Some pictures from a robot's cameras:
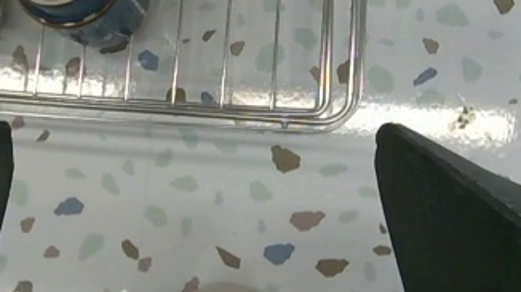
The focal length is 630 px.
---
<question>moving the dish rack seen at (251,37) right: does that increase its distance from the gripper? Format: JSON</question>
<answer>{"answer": true}</answer>
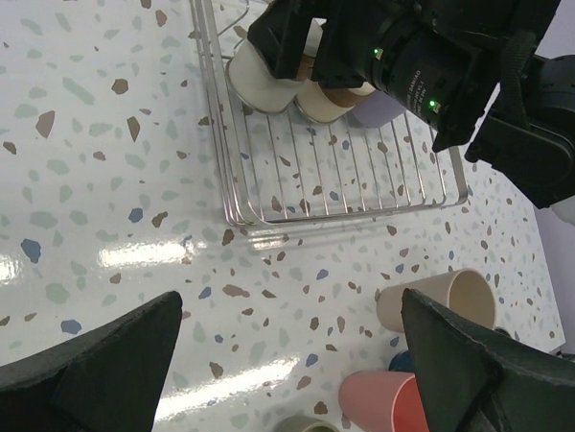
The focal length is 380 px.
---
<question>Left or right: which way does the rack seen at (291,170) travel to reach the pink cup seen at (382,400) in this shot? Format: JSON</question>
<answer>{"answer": "right"}</answer>
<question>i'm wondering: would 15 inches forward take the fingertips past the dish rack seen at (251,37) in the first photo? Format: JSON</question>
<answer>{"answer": true}</answer>
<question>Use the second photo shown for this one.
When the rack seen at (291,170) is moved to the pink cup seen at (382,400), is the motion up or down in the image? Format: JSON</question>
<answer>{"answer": "down"}</answer>
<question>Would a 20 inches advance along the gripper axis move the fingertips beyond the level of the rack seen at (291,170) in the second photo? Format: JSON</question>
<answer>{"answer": true}</answer>
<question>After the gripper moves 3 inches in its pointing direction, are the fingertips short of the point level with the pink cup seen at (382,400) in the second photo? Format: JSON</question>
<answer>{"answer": false}</answer>
